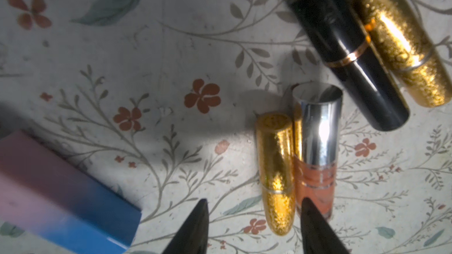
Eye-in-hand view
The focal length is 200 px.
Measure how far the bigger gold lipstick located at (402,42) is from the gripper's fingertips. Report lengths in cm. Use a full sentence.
The straight-line distance between the gripper tips and the bigger gold lipstick located at (402,42) is 9.6cm.

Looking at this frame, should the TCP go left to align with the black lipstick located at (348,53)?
no

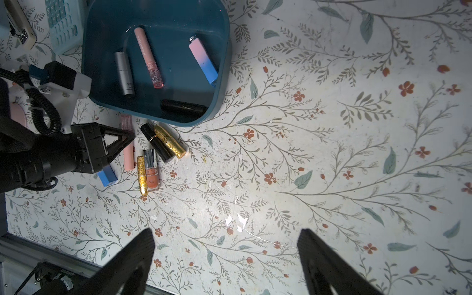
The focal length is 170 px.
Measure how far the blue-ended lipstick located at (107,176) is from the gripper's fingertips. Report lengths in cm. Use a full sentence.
The straight-line distance between the gripper tips and the blue-ended lipstick located at (107,176) is 35.2cm.

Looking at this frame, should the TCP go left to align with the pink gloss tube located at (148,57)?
yes

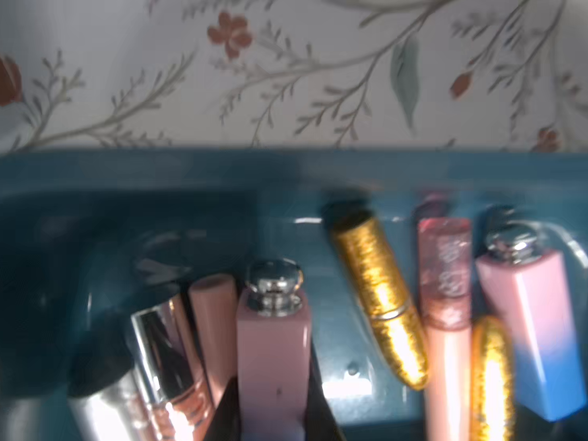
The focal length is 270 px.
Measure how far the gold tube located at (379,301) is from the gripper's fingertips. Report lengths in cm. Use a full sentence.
The straight-line distance between the gripper tips and the gold tube located at (379,301) is 4.9cm.

